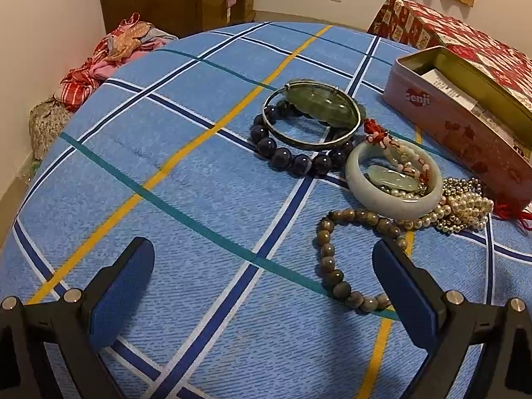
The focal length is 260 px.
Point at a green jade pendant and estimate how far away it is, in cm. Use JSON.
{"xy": [324, 105], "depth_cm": 19.7}
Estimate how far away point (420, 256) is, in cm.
13.6
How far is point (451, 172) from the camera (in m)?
0.19
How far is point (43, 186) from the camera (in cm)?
13.8
